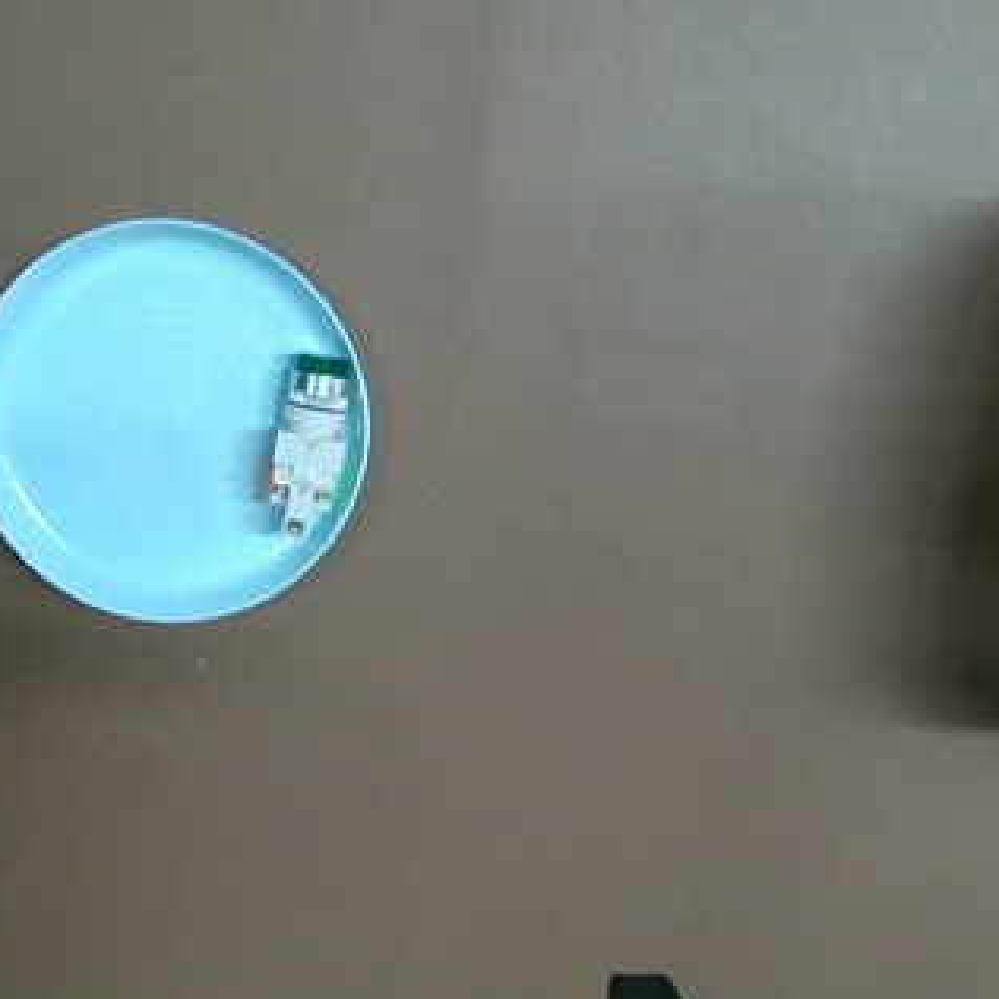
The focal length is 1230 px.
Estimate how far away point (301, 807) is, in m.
0.623
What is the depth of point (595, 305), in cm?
55.9
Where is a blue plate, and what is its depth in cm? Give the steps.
Position in the image: (134, 358)
Edges: (165, 219), (165, 621)
Span in pixels = 621 - 219 = 402 px
Physical span ≈ 18.5 cm
Distance = focal length * physical span / span in pixels = 1230 * 18.5 / 402 = 56.6 cm
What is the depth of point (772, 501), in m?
0.582
